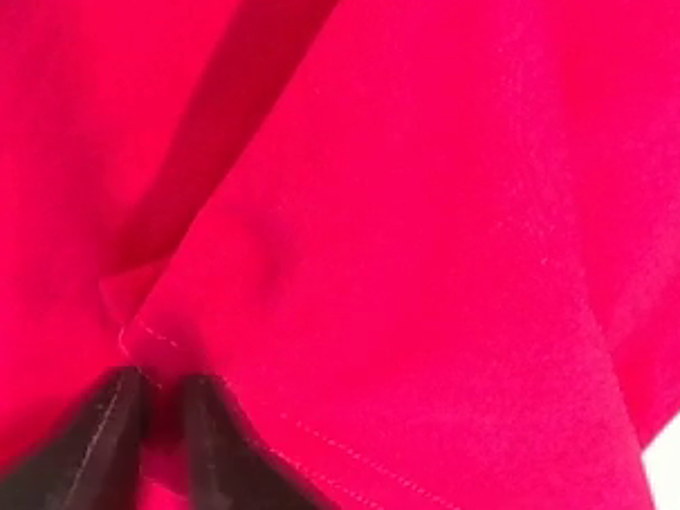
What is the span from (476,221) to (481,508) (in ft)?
0.217

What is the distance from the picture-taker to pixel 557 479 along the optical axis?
0.616 ft

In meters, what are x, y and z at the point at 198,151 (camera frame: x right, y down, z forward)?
(-0.025, -0.018, 0.156)

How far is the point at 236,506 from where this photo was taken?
0.285 ft

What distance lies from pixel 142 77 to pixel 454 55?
52mm

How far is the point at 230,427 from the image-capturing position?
113 millimetres

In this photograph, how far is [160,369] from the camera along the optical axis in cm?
16.2

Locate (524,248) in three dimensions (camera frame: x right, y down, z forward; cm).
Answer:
(3.2, -0.1, 16.4)

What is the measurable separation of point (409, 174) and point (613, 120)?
0.125 ft

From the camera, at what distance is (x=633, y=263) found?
17.9 cm

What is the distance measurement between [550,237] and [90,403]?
0.291 feet

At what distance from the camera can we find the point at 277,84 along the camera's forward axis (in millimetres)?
152

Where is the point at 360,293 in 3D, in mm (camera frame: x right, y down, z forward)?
(3, 7, 162)

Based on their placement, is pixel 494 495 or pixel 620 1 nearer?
pixel 620 1

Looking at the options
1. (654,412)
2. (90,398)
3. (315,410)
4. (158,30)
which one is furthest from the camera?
(654,412)

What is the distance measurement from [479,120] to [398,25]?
0.021 meters

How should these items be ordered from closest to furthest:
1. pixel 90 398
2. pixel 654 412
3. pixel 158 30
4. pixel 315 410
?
1. pixel 90 398
2. pixel 158 30
3. pixel 315 410
4. pixel 654 412

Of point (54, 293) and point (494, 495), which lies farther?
point (494, 495)

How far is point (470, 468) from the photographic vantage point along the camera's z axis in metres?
0.184

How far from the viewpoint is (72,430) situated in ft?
0.356

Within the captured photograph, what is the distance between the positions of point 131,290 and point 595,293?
90 millimetres

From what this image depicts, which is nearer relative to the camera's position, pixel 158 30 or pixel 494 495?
pixel 158 30

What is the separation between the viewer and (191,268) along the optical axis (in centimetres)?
15.7
